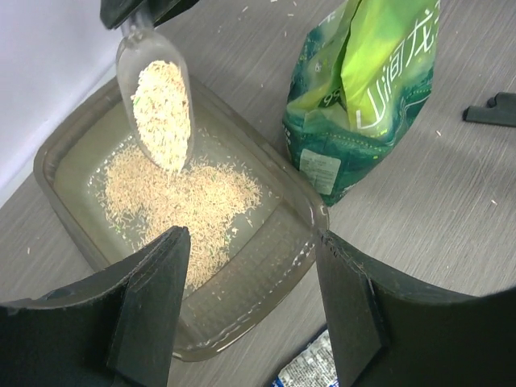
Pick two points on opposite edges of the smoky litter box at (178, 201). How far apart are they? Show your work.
Actual size: about 34.0 cm
Endpoints: (85, 102), (275, 306)
Size in the image = sqrt((275 - 85)^2 + (306 - 102)^2) = 279 px
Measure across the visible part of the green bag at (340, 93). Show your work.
Actual size: about 15.3 cm
Endpoints: (291, 83), (419, 110)
Size in the image = sqrt((419 - 291)^2 + (110 - 83)^2) = 131 px
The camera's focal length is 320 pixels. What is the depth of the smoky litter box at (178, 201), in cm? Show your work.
Depth = focal length * actual size / size in the image = 320 * 34.0 / 279 = 39.0 cm
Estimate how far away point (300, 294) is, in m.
0.42
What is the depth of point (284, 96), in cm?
50.0
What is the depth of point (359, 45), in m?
0.23
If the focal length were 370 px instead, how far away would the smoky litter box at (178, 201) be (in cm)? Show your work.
Depth = focal length * actual size / size in the image = 370 * 34.0 / 279 = 45.1 cm
